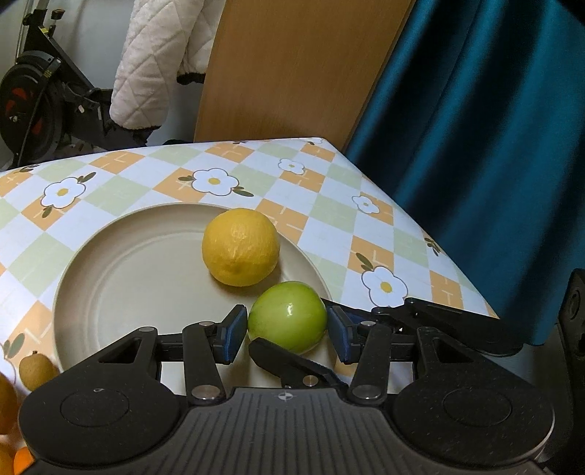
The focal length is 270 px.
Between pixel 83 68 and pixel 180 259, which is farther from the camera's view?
pixel 83 68

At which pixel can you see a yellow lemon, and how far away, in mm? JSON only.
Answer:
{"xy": [240, 247], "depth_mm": 172}

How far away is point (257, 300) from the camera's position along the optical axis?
0.160 metres

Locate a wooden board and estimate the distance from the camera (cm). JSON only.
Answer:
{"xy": [293, 69], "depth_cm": 41.7}

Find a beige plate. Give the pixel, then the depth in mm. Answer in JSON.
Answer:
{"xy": [121, 278], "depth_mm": 175}

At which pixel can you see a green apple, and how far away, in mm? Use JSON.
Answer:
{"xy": [288, 316], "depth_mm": 145}

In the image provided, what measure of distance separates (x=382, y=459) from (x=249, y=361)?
0.462ft

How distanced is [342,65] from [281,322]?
466 millimetres

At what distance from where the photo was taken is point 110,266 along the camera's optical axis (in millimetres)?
174

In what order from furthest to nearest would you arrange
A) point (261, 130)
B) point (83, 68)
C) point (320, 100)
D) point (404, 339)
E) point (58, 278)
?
point (83, 68) → point (261, 130) → point (320, 100) → point (58, 278) → point (404, 339)

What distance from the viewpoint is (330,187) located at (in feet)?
1.195

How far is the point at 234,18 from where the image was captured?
338mm

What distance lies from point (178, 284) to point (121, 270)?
1.81 inches

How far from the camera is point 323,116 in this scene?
0.487m

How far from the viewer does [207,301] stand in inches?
7.48

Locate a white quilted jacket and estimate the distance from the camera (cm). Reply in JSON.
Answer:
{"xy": [157, 62], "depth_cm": 45.9}

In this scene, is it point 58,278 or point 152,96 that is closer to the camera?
point 58,278

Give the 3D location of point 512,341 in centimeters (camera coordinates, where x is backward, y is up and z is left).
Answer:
(-11.2, -5.5, -13.2)

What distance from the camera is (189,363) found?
0.246 ft

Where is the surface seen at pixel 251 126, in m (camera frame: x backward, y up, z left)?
(-0.499, 0.238, 0.070)

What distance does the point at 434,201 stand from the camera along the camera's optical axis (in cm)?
44.4

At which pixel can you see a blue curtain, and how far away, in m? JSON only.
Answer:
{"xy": [494, 146], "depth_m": 0.334}

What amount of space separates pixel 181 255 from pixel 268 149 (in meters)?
0.251
